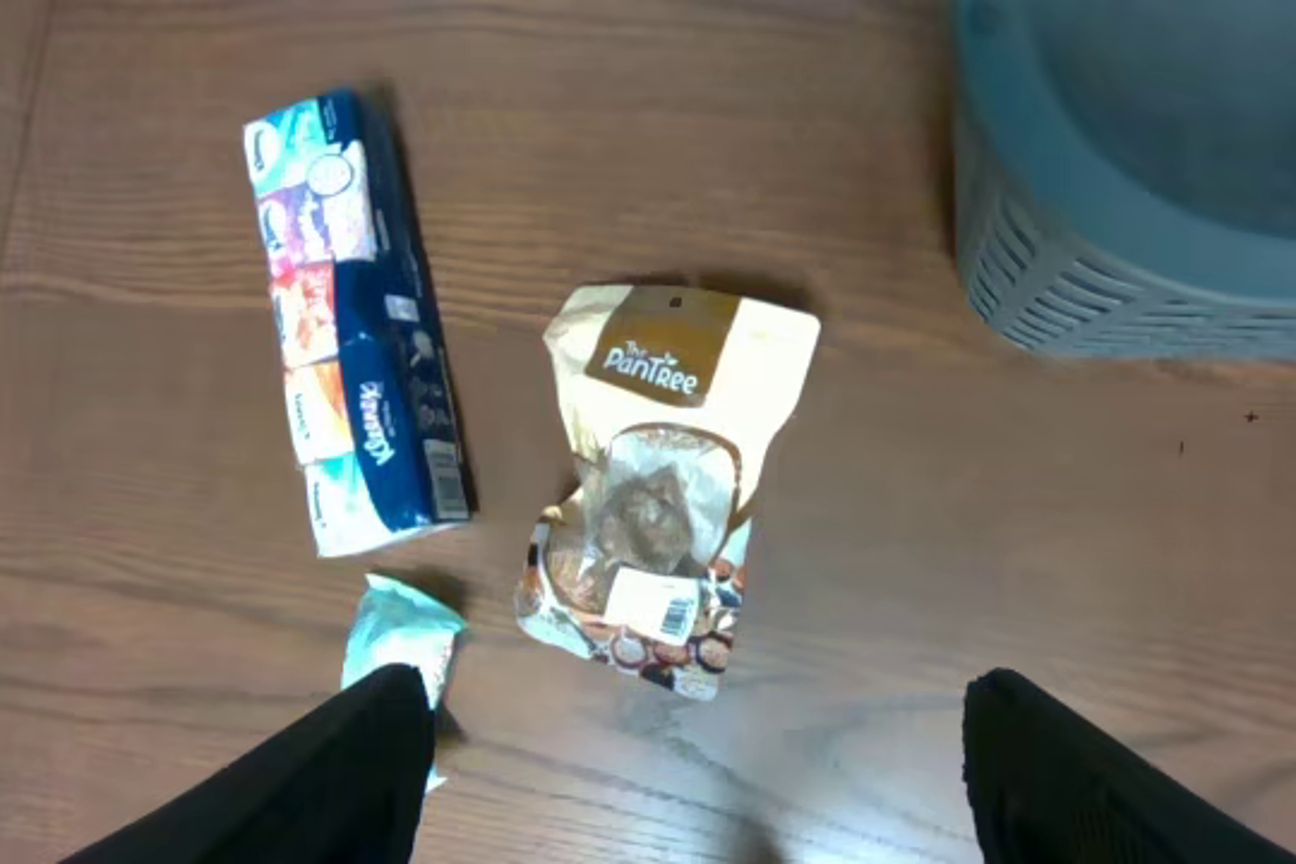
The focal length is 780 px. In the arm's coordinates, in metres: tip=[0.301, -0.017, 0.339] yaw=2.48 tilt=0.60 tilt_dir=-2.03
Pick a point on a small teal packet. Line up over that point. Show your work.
Small teal packet: at (404, 637)
Where the gripper would land: (776, 571)
Offset right in the image ~ -0.201 m
Offset up in the image ~ -0.037 m
Image right, in the arm's axes = (cos(yaw), sin(yaw)) = (cos(2.48), sin(2.48)) = (-0.789, 0.614)
Image up, in the arm's axes = (-sin(yaw), cos(yaw)) = (-0.614, -0.789)
Move = offset right * image right + offset up * image up = -0.201 * (-0.789, 0.614) + (-0.037) * (-0.614, -0.789) = (0.181, -0.094) m
New position = tip + move = (0.301, -0.017) + (0.181, -0.094) = (0.482, -0.111) m
Distance to move = sqrt(0.181**2 + (-0.094)**2) = 0.204 m
Lined up before moving (within 0.02 m)? 0.204 >= 0.02, so no
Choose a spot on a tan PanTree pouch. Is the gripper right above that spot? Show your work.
Tan PanTree pouch: at (654, 481)
Where the gripper would land: (776, 571)
Offset right in the image ~ -0.067 m
Offset up in the image ~ 0.050 m
Image right, in the arm's axes = (cos(yaw), sin(yaw)) = (cos(2.48), sin(2.48)) = (-0.789, 0.614)
Image up, in the arm's axes = (-sin(yaw), cos(yaw)) = (-0.614, -0.789)
Move = offset right * image right + offset up * image up = -0.067 * (-0.789, 0.614) + 0.050 * (-0.614, -0.789) = (0.022, -0.081) m
New position = tip + move = (0.301, -0.017) + (0.022, -0.081) = (0.323, -0.098) m
Distance to move = sqrt(0.022**2 + (-0.081)**2) = 0.084 m
Lined up (within 0.02 m)? 0.084 >= 0.02, so no
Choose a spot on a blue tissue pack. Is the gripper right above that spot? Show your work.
Blue tissue pack: at (354, 313)
Where the gripper would land: (776, 571)
Offset right in the image ~ -0.229 m
Offset up in the image ~ 0.140 m
Image right, in the arm's axes = (cos(yaw), sin(yaw)) = (cos(2.48), sin(2.48)) = (-0.789, 0.614)
Image up, in the arm's axes = (-sin(yaw), cos(yaw)) = (-0.614, -0.789)
Move = offset right * image right + offset up * image up = -0.229 * (-0.789, 0.614) + 0.140 * (-0.614, -0.789) = (0.095, -0.251) m
New position = tip + move = (0.301, -0.017) + (0.095, -0.251) = (0.396, -0.268) m
Distance to move = sqrt(0.095**2 + (-0.251)**2) = 0.268 m
Lined up (within 0.02 m)? 0.268 >= 0.02, so no
